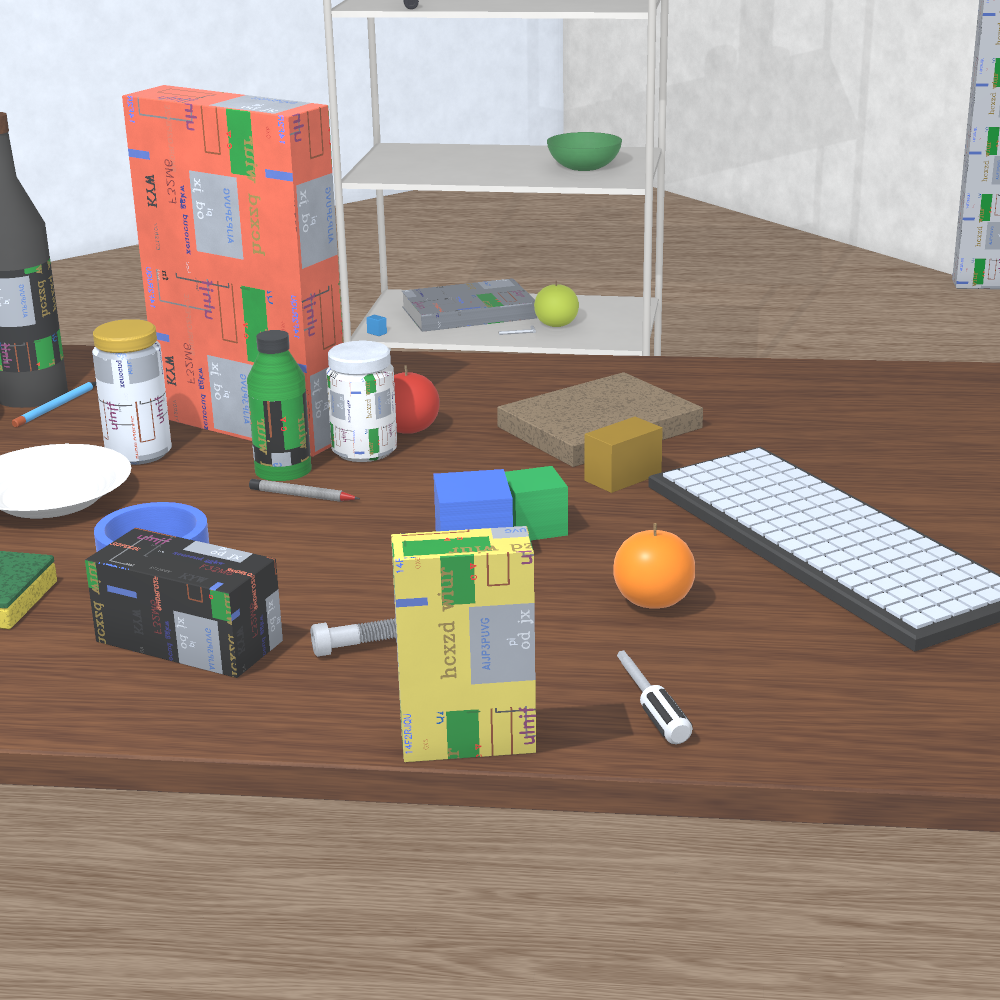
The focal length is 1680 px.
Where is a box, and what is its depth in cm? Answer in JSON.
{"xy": [185, 601], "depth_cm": 126.0}
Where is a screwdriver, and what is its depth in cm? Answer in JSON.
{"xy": [659, 705], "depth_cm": 118.3}
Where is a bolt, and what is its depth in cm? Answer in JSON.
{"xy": [349, 635], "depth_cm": 129.1}
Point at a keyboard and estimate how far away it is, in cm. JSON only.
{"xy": [839, 546], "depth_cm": 141.1}
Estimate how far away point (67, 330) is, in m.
4.010
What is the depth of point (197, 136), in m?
1.576
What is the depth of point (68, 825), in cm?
219.8
